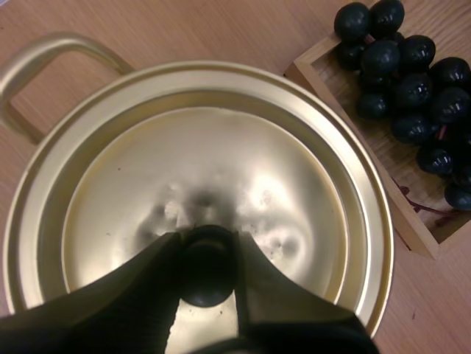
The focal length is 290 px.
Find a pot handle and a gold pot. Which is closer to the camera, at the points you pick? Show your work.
Pot handle: pixel (32, 59), depth ≈ 10.3 cm
Gold pot: pixel (182, 145), depth ≈ 13.0 cm
Depths: 10.3 < 13.0
Closer to the camera: pot handle
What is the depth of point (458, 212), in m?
0.198
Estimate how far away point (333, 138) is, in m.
0.131
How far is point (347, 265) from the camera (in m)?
0.137
